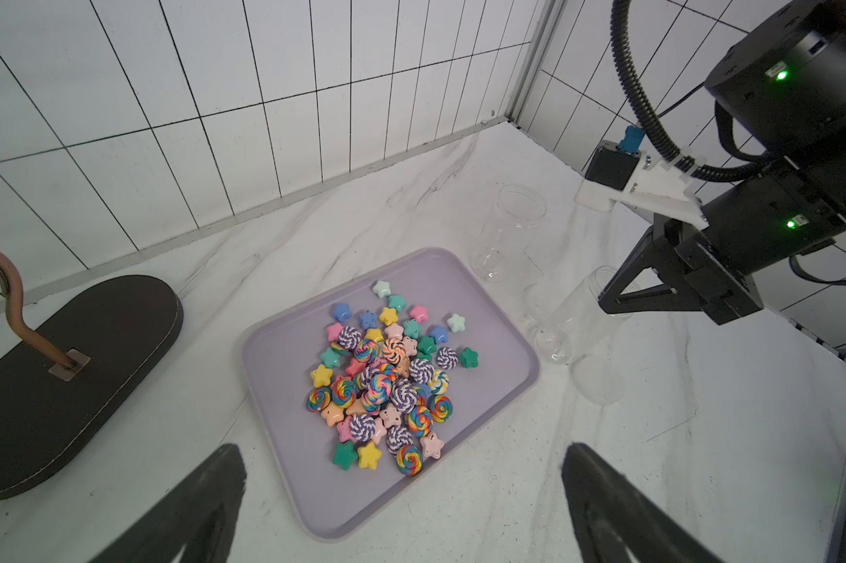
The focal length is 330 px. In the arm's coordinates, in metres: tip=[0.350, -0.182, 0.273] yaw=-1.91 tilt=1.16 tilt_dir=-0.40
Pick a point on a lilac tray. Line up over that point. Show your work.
Lilac tray: pixel (336, 499)
Spot straight below the gripper: (360, 524)
Offset right in the image ≈ -0.022 m
Offset up in the image ≈ 0.018 m
Image right, in the arm's axes = (cos(yaw), sin(yaw)) = (cos(-1.91), sin(-1.91)) = (-0.333, -0.943)
Image up, in the arm's axes = (-sin(yaw), cos(yaw)) = (0.943, -0.333)
Move = offset right * image right + offset up * image up = -0.022 * (-0.333, -0.943) + 0.018 * (0.943, -0.333) = (0.024, 0.015) m
New position = tip + move = (0.350, -0.182) + (0.024, 0.015) = (0.374, -0.167) m
Distance to move = sqrt(0.024^2 + 0.015^2) = 0.028 m
Lined up before moving (within 0.02 m)? 0.028 >= 0.02, so no
